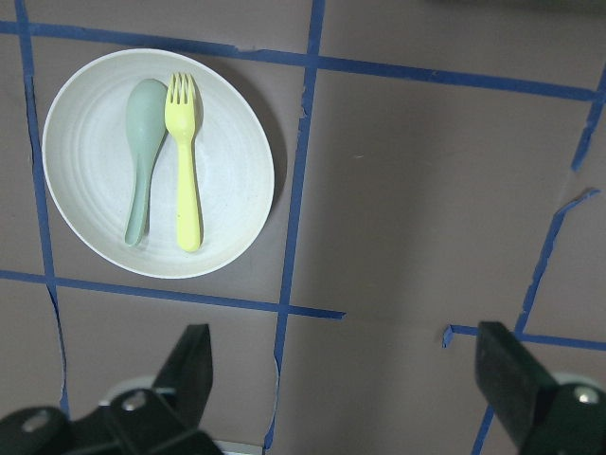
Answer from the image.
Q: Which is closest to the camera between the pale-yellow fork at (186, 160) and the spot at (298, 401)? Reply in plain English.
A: The pale-yellow fork at (186, 160) is closest.
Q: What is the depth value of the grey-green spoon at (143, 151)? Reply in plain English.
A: Somewhere near 38.1 centimetres.
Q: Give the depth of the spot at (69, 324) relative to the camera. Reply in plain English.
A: Somewhere near 46.8 centimetres.
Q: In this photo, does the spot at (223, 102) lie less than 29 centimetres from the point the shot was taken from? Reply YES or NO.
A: NO
